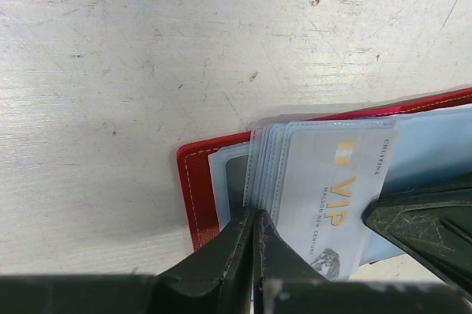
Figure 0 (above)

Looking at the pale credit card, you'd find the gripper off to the left in this shot.
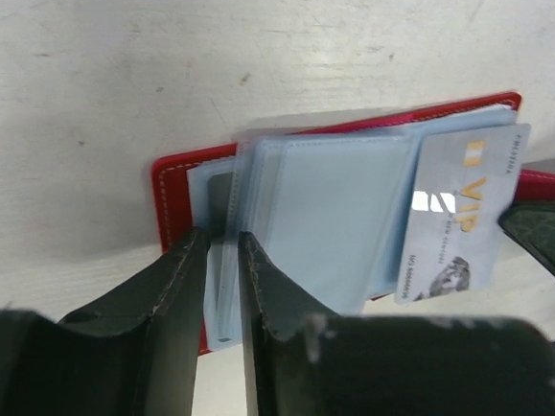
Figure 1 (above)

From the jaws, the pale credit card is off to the right as seen in the photo.
